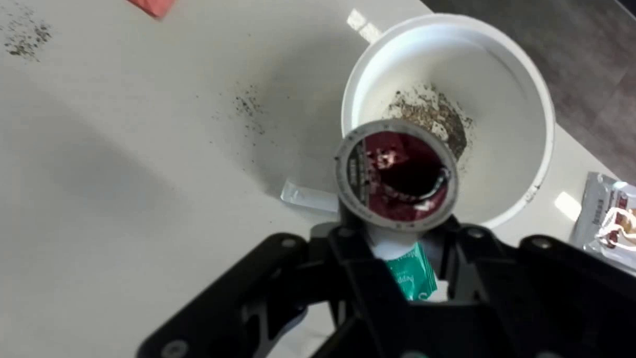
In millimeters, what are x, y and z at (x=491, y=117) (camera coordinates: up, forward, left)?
(49, 308, -138)

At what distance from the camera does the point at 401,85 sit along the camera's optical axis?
1.018 ft

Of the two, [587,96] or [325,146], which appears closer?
[325,146]

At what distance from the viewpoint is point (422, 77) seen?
31.2cm

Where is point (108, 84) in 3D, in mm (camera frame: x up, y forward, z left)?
(69, 279, 152)

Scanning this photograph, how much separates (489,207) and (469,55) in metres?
0.113

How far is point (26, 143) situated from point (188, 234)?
12.7 cm

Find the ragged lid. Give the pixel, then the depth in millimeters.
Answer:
(384, 161), 151 millimeters

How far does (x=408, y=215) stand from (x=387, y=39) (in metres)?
0.160

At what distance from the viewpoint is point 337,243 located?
0.121 metres

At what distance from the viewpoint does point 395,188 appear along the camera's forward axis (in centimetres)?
14.5

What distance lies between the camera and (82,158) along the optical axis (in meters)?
0.273

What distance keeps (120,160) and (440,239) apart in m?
0.235

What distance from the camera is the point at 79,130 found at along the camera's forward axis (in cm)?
27.4

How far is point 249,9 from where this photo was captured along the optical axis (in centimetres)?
29.9

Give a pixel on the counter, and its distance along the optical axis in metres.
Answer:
[109,227], 0.273 metres

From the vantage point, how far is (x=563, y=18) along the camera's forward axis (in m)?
1.182

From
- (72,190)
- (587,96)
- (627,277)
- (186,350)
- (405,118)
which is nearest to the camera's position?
(186,350)

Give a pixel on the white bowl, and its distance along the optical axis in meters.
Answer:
(502, 148), 0.300 meters

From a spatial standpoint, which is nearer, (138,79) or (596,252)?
(138,79)
